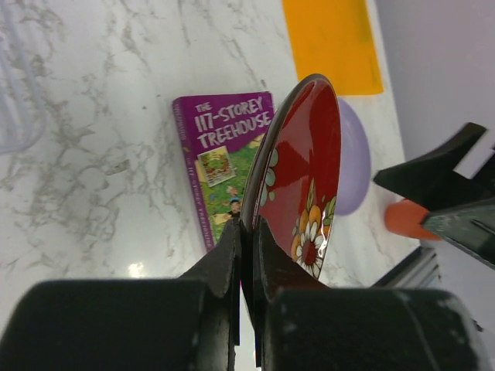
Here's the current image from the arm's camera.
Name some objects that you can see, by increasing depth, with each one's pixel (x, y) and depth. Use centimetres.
1. clear plastic container: [22, 113]; 25.5 cm
2. purple book: [221, 136]; 35.2 cm
3. purple plate: [354, 180]; 54.2 cm
4. orange folder: [333, 39]; 55.0 cm

